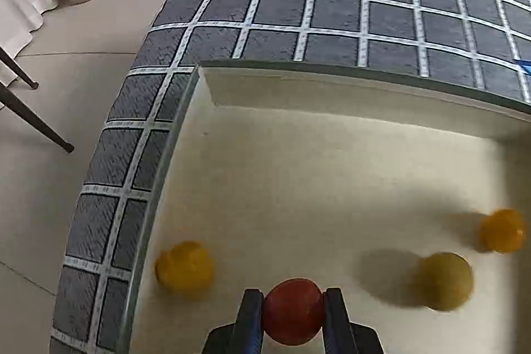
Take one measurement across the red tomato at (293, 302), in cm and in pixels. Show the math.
Real span ≈ 2.3 cm
Endpoints: (293, 278), (293, 346)
Span in pixels = 346 − 278 = 68 px
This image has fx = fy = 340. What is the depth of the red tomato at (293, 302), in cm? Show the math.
Depth = focal length × real span / span in pixels = 340 × 2.3 / 68 = 11.5 cm
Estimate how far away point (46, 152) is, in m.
0.837
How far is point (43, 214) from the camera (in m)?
0.775
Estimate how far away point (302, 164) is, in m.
0.173
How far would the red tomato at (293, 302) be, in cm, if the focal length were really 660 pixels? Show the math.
Depth = focal length × real span / span in pixels = 660 × 2.3 / 68 = 22.3 cm
